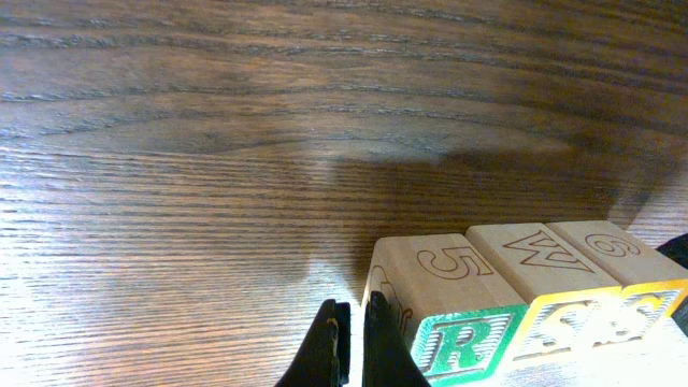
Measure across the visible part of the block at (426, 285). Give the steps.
Physical size ≈ 4.6 cm
Edge pixels: (385, 239), (497, 365)
Size in pixels = sqrt((497 - 385)^2 + (365 - 239)^2) = 169 px
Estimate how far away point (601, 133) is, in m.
0.107
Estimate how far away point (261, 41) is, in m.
0.071
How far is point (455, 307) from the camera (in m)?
0.082
